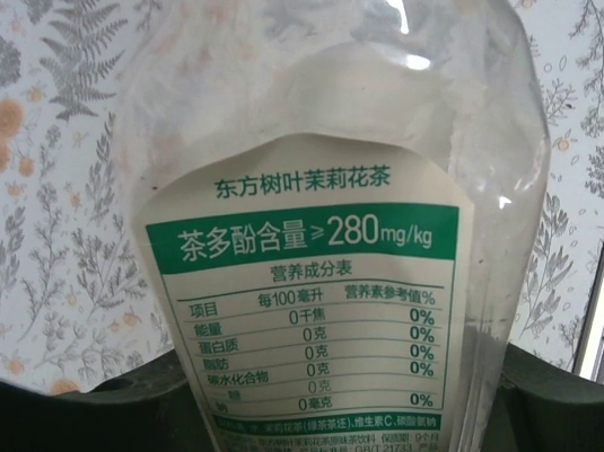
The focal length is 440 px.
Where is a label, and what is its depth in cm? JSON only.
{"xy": [311, 256], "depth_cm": 6.0}
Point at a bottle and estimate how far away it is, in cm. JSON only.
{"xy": [333, 147], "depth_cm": 5.5}
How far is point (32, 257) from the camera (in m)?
0.440
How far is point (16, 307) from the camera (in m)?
0.442
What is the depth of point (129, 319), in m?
0.414
